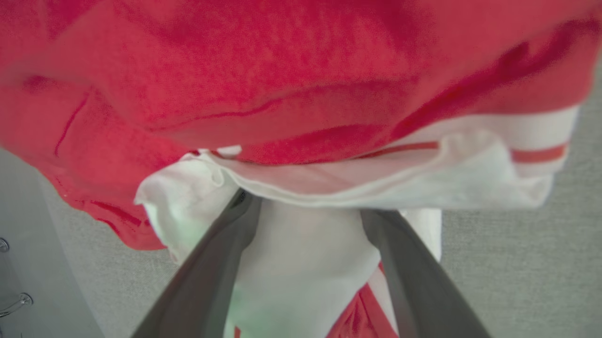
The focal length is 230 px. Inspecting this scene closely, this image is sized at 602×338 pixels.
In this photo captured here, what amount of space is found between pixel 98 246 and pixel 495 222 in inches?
8.37

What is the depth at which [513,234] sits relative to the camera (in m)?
0.094

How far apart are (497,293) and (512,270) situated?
0.014 meters

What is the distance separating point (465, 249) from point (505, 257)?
0.018 metres

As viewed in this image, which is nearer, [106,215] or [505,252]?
[505,252]

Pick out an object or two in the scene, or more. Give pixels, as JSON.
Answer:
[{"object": "garment", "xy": [282, 70]}]

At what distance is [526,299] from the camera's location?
10.3 centimetres

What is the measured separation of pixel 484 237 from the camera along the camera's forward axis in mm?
96

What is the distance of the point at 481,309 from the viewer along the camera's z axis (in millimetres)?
107

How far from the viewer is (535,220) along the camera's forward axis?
91mm

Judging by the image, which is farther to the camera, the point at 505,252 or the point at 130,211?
the point at 130,211

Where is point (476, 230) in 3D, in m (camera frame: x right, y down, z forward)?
(0.075, 0.030, 0.096)

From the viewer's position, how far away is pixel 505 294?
0.103 metres

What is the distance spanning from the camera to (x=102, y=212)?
11.7 centimetres

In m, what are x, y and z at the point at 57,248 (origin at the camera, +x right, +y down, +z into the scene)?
(-0.167, 0.060, 0.147)

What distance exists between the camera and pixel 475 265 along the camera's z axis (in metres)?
0.101

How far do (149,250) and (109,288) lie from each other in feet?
0.181
